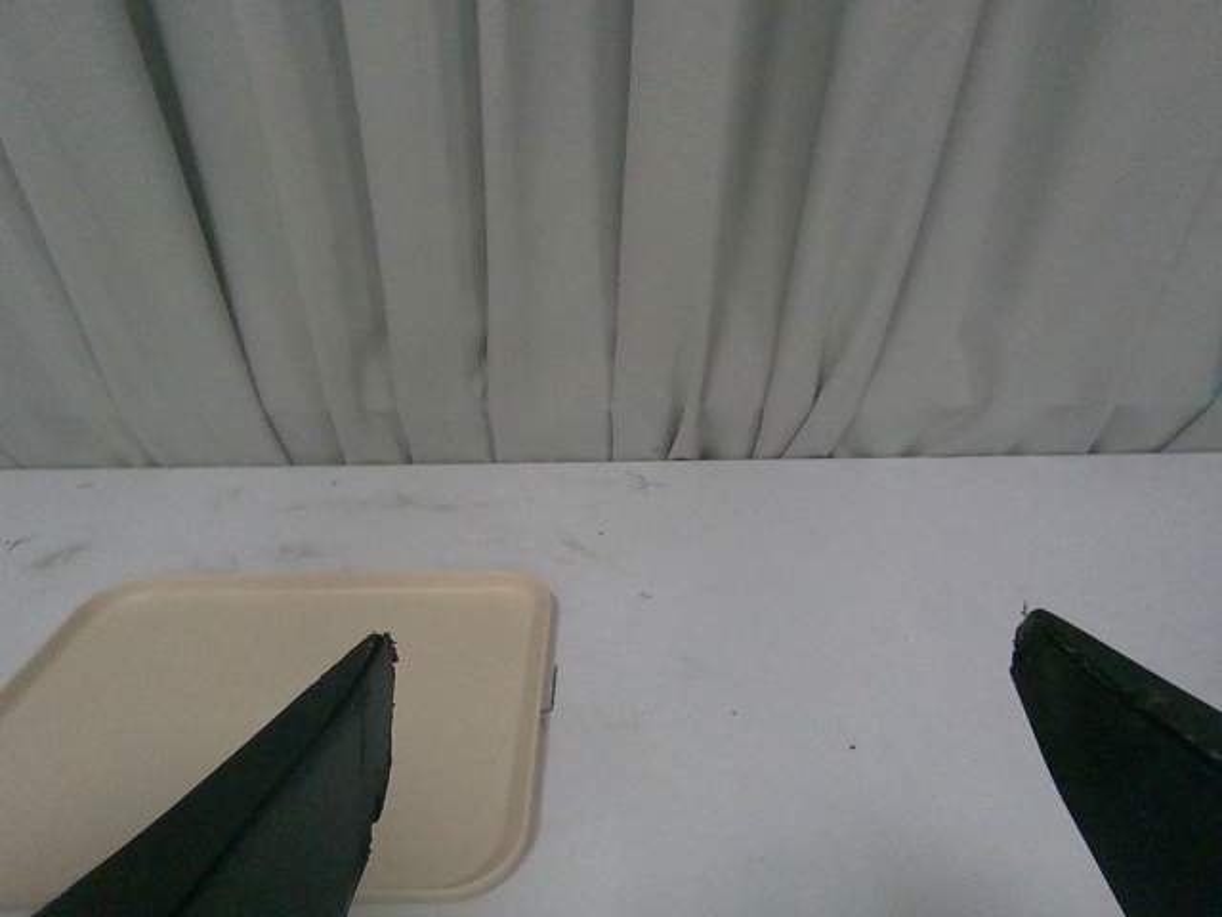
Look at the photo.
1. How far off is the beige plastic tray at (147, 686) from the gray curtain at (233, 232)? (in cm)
30.5
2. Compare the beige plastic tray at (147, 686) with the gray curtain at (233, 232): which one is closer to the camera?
beige plastic tray
